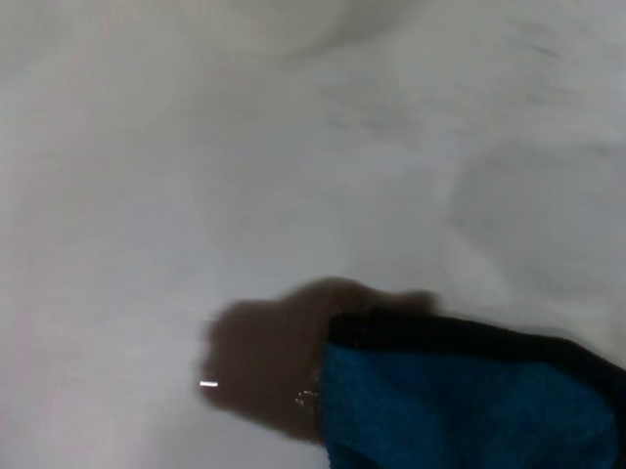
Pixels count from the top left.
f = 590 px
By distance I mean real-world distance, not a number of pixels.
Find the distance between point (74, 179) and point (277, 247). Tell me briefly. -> Approximately 7.8cm.
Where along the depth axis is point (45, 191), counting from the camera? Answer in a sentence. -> It's 21.7cm away.
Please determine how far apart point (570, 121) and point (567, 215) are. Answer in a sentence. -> I'd say 3.4cm.
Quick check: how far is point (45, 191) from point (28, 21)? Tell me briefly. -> Roughly 6.6cm.
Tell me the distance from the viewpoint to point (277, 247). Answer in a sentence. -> It's roughly 21.2cm from the lens.
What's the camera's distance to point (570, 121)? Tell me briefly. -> Close to 21.6cm.
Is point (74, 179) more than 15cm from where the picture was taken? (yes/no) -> yes
